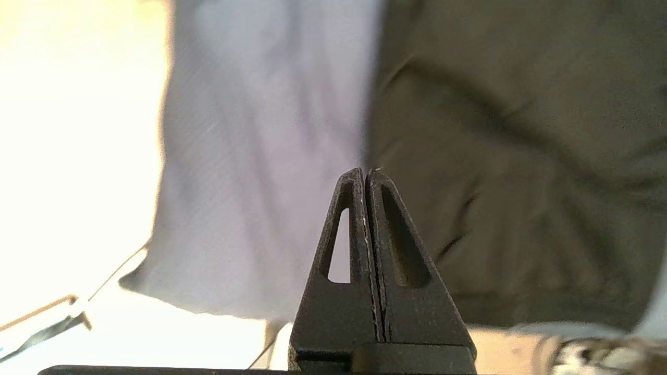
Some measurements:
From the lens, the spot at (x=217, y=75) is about three hundred sixty-five millimetres away.
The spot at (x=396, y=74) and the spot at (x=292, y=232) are two hundred eleven millimetres apart.
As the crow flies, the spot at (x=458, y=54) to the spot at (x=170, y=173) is three hundred fifty-four millimetres.
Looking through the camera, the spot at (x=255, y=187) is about three hundred seventy-two millimetres away.
